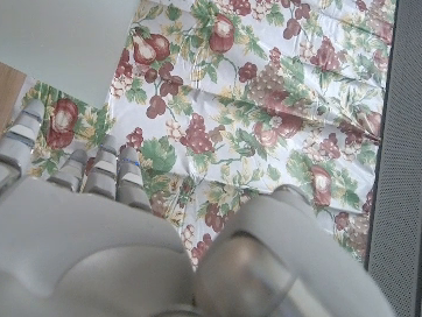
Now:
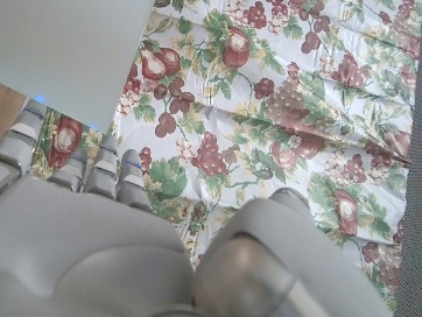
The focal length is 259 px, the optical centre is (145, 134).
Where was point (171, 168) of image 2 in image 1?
[162, 146]
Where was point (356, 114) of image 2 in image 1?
[332, 96]
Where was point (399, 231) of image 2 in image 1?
[368, 201]
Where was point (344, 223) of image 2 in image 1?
[318, 195]
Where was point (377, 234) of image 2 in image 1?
[347, 205]
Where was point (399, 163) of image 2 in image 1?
[370, 141]
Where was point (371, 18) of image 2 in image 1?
[348, 5]
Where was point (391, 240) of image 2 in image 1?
[360, 210]
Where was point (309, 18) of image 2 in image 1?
[291, 5]
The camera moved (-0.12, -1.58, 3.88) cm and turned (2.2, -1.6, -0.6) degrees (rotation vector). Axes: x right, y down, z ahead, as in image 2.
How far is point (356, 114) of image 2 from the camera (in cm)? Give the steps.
Same point in image 1: (332, 96)
Lens distortion: small
Corrected for the turn = (332, 96) rotated by (-2.2, 1.6, 0.6) degrees = (343, 107)
Parallax in x = 343 − 356 = -13 px
Pixels from centre = 343 − 145 = 198 px
Depth = (focal length × move right − pixels from centre × move ahead) / parallax = (259 × (-0.12) − 198 × 3.88) / (-13) = (-31.08 − 768.24) / (-13) = -799.32 / (-13) = 61.5 cm
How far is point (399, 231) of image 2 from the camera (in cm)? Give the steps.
Same point in image 1: (368, 201)
Lens distortion: small, but non-square pixels can throw off triangulation
Depth ≈ 57.7 cm
